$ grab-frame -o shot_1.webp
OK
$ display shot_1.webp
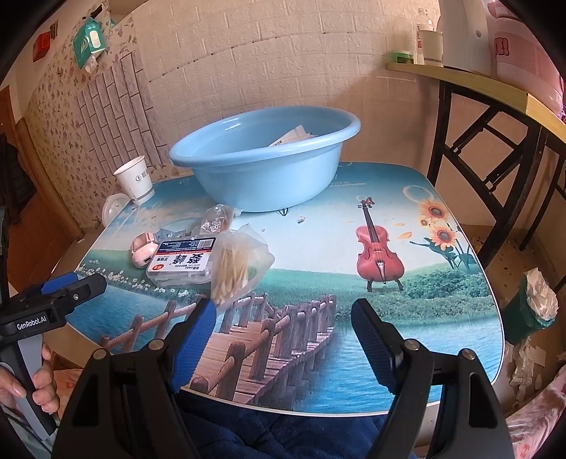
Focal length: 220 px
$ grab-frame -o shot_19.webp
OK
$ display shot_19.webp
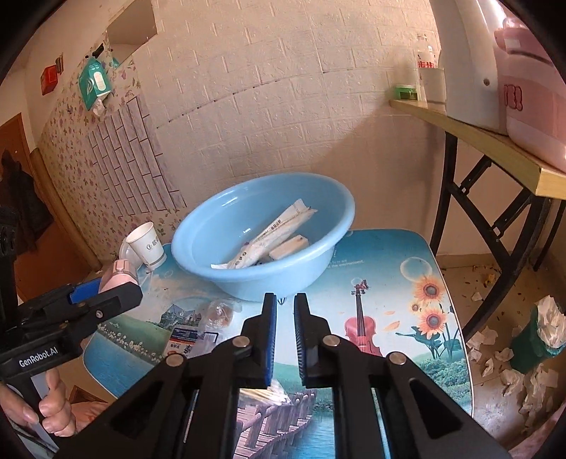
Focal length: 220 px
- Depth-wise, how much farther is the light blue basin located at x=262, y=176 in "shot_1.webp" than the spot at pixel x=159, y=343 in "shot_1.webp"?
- 14.0 cm
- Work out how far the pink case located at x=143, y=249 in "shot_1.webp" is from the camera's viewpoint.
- 21.1 cm
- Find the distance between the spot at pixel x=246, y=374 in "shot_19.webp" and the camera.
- 6.6 cm
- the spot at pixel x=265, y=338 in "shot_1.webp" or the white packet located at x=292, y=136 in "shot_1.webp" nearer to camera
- The spot at pixel x=265, y=338 in "shot_1.webp"
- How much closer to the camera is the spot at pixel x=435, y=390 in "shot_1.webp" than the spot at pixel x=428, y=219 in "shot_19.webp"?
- 62.6 cm
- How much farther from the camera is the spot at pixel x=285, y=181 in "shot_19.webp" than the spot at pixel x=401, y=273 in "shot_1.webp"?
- 20.1 cm
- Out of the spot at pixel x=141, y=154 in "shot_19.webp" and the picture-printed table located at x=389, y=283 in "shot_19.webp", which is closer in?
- The picture-printed table located at x=389, y=283 in "shot_19.webp"
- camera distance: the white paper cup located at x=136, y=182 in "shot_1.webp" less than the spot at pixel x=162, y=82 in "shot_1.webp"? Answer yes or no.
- Yes
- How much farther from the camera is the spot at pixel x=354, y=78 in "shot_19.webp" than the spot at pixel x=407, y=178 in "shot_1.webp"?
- 19.0 cm
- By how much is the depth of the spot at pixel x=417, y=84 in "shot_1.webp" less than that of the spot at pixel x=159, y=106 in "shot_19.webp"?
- 16.7 cm
